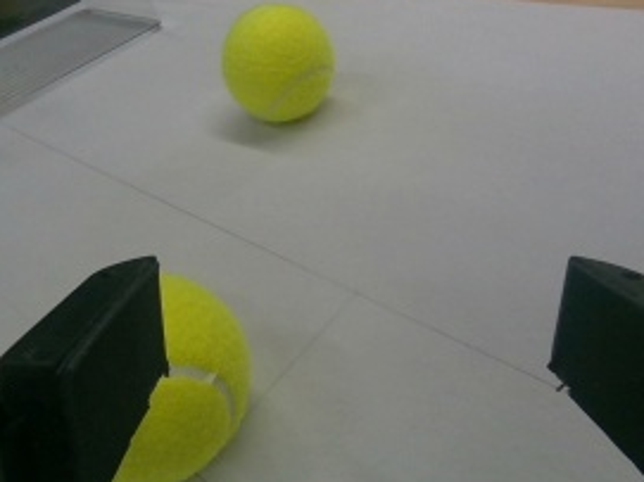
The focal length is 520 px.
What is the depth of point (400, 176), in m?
0.265
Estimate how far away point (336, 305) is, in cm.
21.3
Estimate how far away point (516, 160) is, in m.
0.257
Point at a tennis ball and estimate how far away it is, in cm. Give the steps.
Position in the image: (279, 48)
Edge pixels: (222, 64), (331, 64)
Size in pixels = 331 - 222 = 109 px
Actual size ≈ 6.2 cm
Distance from the camera = focal length * actual size / size in pixels = 520 * 6.2 / 109 = 29.6 cm
